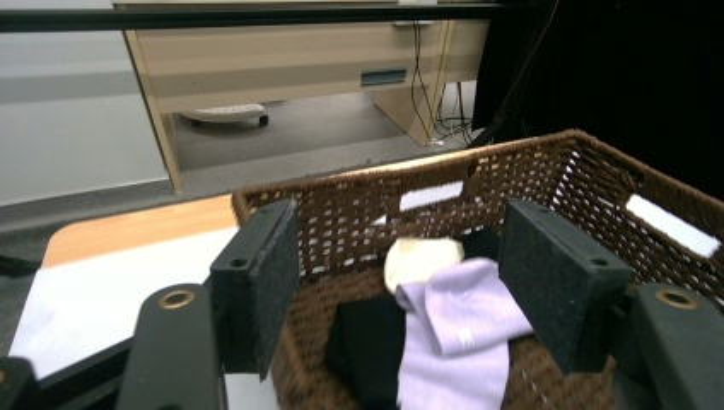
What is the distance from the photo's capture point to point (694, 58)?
3.640ft

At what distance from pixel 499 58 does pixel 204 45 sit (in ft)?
3.749

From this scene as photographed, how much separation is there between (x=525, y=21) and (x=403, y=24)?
459 millimetres

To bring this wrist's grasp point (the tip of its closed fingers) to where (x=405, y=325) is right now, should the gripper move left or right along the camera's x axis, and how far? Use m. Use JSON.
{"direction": "right", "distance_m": 0.027}

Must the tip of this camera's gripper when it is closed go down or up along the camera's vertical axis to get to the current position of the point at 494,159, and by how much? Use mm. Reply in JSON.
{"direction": "up", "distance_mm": 55}

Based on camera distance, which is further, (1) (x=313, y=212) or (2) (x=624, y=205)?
(2) (x=624, y=205)

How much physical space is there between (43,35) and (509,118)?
1.643 m

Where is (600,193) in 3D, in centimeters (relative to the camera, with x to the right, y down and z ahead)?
(26.3, -1.3, 40.7)

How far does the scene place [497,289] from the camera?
0.323 m

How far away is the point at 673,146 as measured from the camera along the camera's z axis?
3.923 feet

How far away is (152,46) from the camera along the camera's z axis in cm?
120.5

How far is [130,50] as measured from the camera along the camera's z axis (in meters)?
1.170

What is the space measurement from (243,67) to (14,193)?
91.9cm

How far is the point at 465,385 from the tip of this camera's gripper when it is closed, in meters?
0.219

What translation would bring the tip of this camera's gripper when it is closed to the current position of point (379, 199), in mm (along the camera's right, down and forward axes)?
(7, -13, 239)

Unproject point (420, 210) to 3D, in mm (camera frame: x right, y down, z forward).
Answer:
(60, 6, 382)

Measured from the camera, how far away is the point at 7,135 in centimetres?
118.6

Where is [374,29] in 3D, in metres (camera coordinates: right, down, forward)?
(0.048, -0.687, 1.447)

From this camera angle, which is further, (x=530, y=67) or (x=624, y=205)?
(x=530, y=67)

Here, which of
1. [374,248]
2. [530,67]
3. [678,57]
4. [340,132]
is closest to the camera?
[374,248]

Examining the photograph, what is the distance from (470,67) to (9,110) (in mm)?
1740

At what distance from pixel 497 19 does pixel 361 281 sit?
1420 mm

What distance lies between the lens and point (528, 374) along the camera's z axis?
1.003 feet

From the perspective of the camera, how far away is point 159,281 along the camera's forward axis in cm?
37.0

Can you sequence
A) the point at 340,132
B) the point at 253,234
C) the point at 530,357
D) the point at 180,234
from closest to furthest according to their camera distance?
the point at 253,234 → the point at 530,357 → the point at 180,234 → the point at 340,132

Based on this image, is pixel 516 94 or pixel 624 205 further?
pixel 516 94

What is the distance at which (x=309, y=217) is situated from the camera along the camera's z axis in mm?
331
